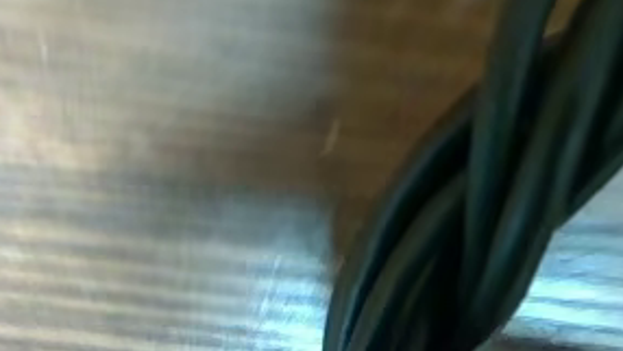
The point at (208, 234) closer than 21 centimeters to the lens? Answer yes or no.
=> Yes.
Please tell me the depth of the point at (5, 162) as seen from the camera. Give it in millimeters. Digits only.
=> 111
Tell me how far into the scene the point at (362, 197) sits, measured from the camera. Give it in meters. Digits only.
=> 0.10
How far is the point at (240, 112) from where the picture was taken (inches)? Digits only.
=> 4
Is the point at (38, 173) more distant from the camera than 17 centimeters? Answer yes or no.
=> No.
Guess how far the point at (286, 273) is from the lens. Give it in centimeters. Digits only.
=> 11
